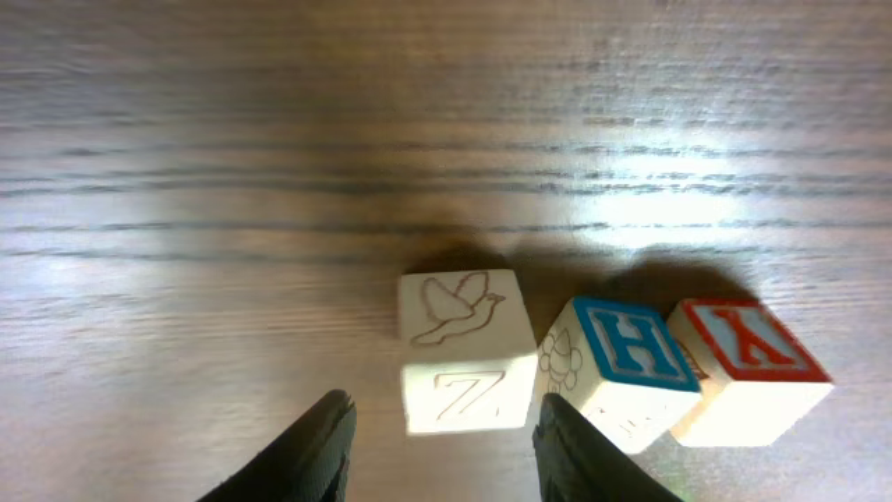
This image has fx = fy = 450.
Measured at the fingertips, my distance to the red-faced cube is 8.1 centimetres.
